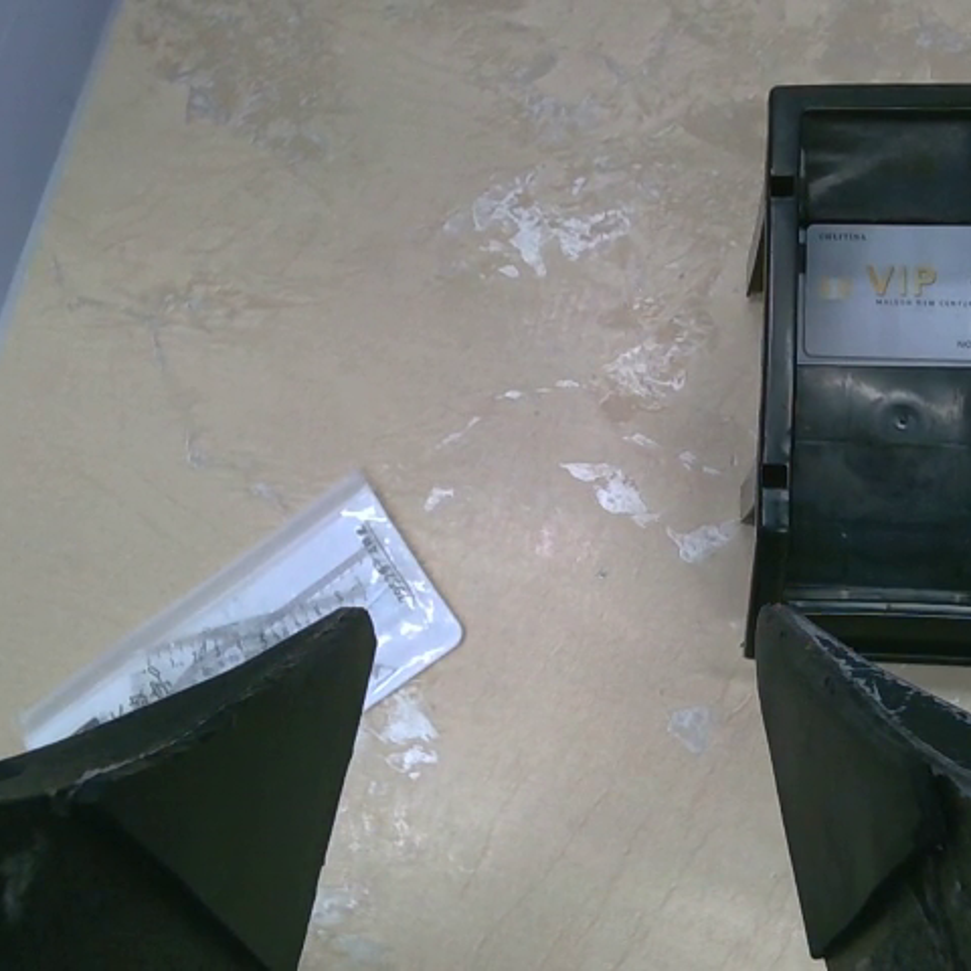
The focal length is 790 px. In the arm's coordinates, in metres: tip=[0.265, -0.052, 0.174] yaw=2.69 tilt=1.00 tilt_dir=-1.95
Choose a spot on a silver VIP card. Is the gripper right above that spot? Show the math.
Silver VIP card: pixel (899, 294)
Spot straight below the gripper: (627, 625)
Error right in the image ≈ 0.107 m
Error up in the image ≈ 0.124 m
Image right, in the arm's axes = (cos(yaw), sin(yaw)) = (cos(2.69), sin(2.69)) = (-0.900, 0.436)
Image up, in the arm's axes = (-sin(yaw), cos(yaw)) = (-0.436, -0.900)
Move = error right × image right + error up × image up = 0.107 × (-0.900, 0.436) + 0.124 × (-0.436, -0.900) = (-0.150, -0.065) m
Goal = tip + move = (0.265, -0.052) + (-0.150, -0.065) = (0.115, -0.117) m
Distance to move = √((-0.150)² + (-0.065)²) = 0.163 m
Lined up (within 0.02 m)? 0.163 ≥ 0.02, so no
